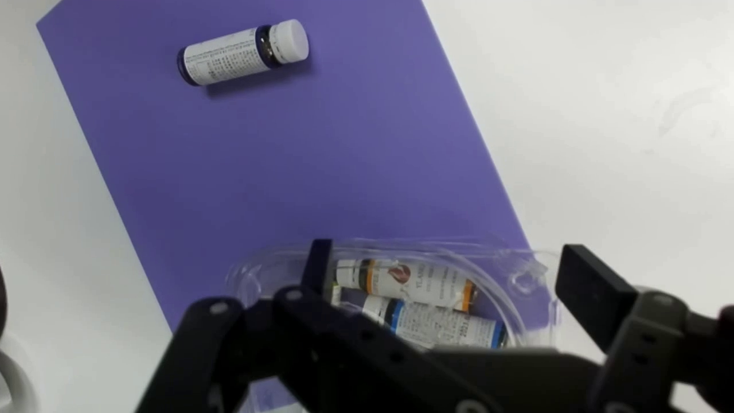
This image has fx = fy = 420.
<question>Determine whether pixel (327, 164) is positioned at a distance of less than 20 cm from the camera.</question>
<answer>No</answer>
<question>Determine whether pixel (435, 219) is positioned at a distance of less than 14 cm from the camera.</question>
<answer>No</answer>
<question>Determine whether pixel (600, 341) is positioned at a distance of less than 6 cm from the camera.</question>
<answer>No</answer>
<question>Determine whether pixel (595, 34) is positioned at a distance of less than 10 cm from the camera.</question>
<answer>No</answer>
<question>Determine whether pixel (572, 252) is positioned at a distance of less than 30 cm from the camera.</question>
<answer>Yes</answer>
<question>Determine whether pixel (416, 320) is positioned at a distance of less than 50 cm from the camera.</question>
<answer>Yes</answer>
